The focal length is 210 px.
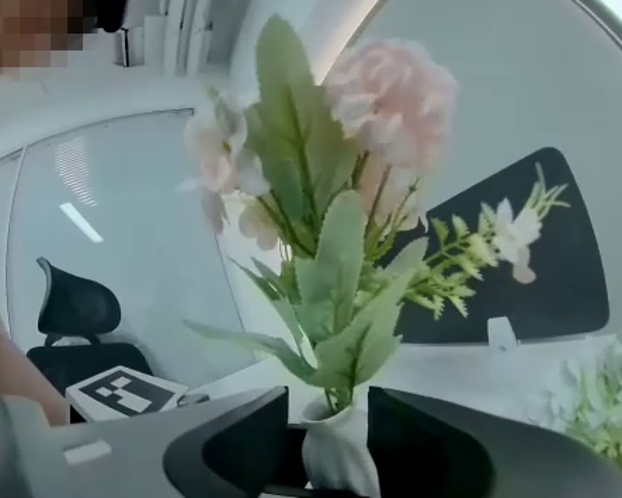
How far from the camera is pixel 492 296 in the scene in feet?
0.80

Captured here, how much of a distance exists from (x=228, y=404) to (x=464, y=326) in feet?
1.22

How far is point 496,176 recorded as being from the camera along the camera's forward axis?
0.22m

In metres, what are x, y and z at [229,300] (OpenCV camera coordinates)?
(-0.387, 0.236, 0.955)

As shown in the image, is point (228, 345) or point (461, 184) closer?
point (461, 184)

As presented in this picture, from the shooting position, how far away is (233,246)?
40.67 inches

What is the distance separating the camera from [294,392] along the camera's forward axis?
1.333 feet

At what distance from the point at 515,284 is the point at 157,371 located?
1.17 meters

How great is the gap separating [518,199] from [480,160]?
8.93 inches

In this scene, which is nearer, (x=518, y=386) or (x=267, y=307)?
(x=518, y=386)

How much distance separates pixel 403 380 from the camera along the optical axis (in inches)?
11.33

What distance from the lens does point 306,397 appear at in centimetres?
35.8

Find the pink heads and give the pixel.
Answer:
(393,97)

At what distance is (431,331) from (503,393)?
0.659ft

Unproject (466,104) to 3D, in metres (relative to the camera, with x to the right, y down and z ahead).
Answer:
(0.324, -0.330, 0.357)

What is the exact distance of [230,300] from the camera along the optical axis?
0.96 m

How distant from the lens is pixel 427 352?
352mm

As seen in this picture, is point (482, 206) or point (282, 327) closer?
point (482, 206)
